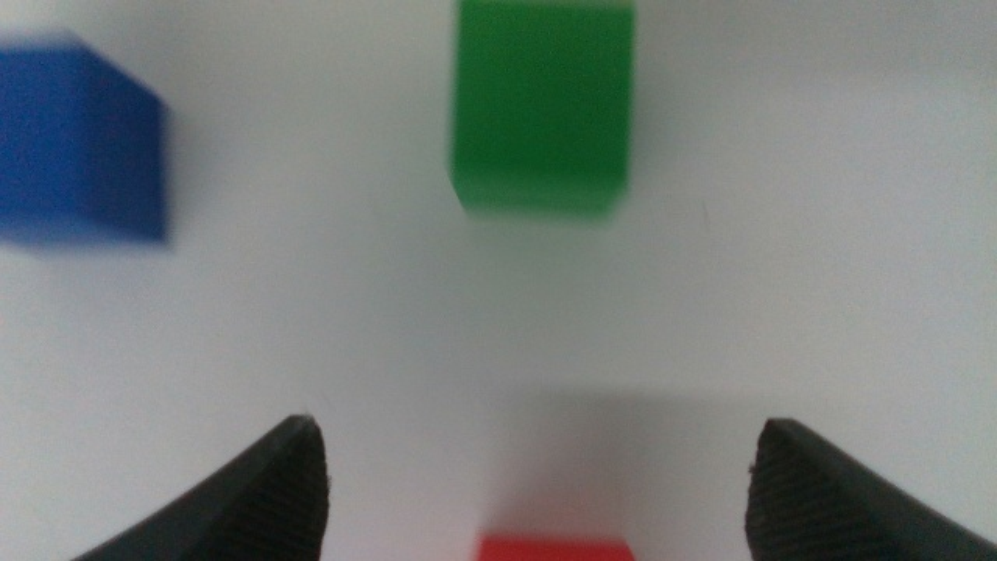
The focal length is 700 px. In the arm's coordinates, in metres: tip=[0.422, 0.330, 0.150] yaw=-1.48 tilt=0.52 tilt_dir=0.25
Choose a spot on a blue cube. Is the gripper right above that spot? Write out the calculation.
Blue cube: at (78, 144)
Where the gripper would land: (551, 431)
Error right in the picture ≈ -0.129 m
Error up in the picture ≈ 0.080 m
Picture right, in the arm's axes = (cos(yaw), sin(yaw)) = (cos(-1.48), sin(-1.48)) = (0.091, -0.996)
Picture up, in the arm's axes = (-sin(yaw), cos(yaw)) = (0.996, 0.091)
Move = error right × picture right + error up × picture up = -0.129 × (0.091, -0.996) + 0.080 × (0.996, 0.091) = (0.068, 0.136) m
Target = tip + move = (0.422, 0.330) + (0.068, 0.136) = (0.490, 0.466) m
Distance to move = √(0.068² + 0.136²) = 0.152 m
Lined up (within 0.02 m)? 0.152 ≥ 0.02, so no
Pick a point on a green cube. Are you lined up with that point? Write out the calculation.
Green cube: at (542, 108)
Where the gripper would land: (551, 431)
Error right in the picture ≈ -0.001 m
Error up in the picture ≈ 0.089 m
Picture right, in the arm's axes = (cos(yaw), sin(yaw)) = (cos(-1.48), sin(-1.48)) = (0.091, -0.996)
Picture up, in the arm's axes = (-sin(yaw), cos(yaw)) = (0.996, 0.091)
Move = error right × picture right + error up × picture up = -0.001 × (0.091, -0.996) + 0.089 × (0.996, 0.091) = (0.089, 0.009) m
Target = tip + move = (0.422, 0.330) + (0.089, 0.009) = (0.511, 0.339) m
Distance to move = √(0.089² + 0.009²) = 0.089 m
Lined up (within 0.02 m)? 0.089 ≥ 0.02, so no
